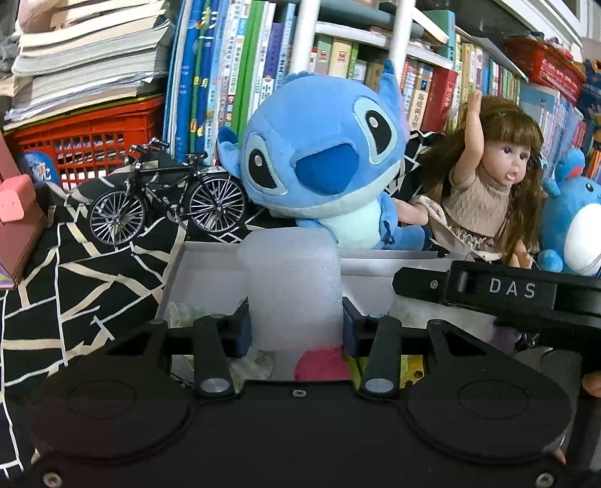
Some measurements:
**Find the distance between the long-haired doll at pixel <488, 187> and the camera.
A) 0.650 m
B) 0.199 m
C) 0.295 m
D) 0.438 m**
C) 0.295 m

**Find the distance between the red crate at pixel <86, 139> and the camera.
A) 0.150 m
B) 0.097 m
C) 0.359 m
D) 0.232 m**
D) 0.232 m

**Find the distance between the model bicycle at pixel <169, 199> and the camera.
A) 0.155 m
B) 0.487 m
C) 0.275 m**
C) 0.275 m

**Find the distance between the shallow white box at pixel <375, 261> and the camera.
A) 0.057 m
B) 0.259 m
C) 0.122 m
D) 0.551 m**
B) 0.259 m

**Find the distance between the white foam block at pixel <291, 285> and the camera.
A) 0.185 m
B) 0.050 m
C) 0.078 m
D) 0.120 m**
D) 0.120 m

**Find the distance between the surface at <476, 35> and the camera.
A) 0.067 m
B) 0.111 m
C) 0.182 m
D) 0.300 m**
D) 0.300 m

